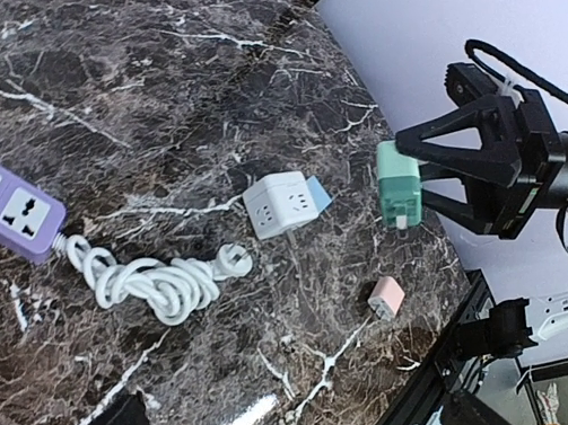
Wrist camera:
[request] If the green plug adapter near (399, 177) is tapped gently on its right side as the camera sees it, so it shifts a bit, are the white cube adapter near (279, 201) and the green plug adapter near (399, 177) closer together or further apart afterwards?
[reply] Closer together.
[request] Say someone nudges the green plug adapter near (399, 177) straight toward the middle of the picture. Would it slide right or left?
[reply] Left.
